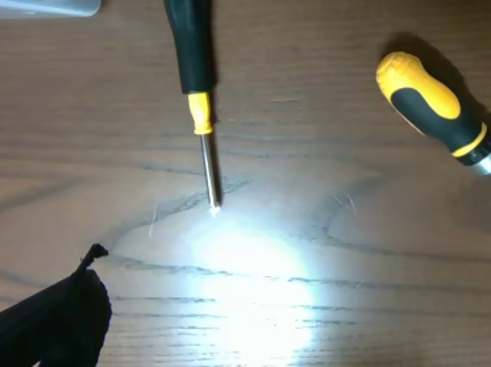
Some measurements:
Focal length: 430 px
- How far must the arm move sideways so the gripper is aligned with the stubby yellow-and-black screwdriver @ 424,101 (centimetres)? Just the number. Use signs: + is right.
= 5.9
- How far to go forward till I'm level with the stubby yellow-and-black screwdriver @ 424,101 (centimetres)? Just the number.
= 13.9
